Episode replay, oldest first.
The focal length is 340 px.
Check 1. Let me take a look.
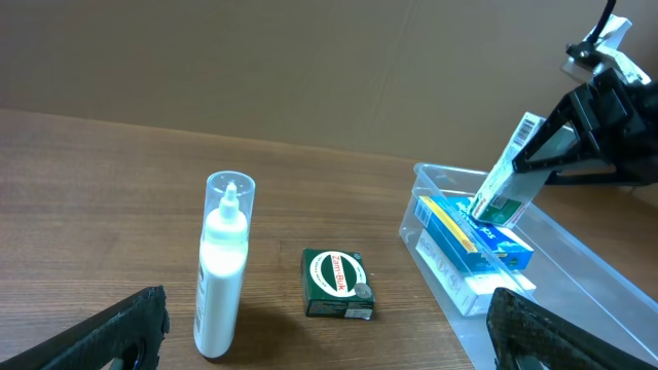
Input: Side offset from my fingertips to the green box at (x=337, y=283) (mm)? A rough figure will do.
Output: right 8
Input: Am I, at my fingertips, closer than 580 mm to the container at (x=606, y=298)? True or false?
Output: true
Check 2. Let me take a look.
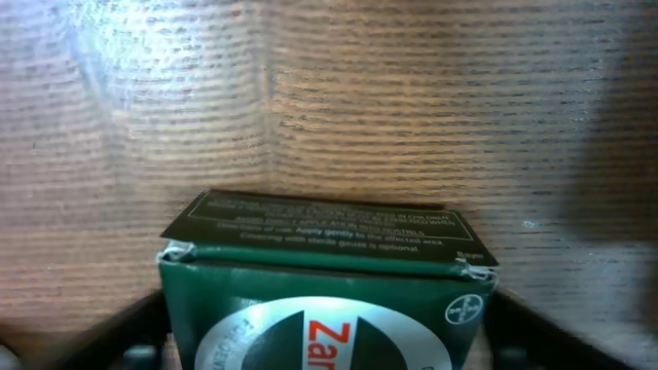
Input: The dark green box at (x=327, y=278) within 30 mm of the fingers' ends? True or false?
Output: false
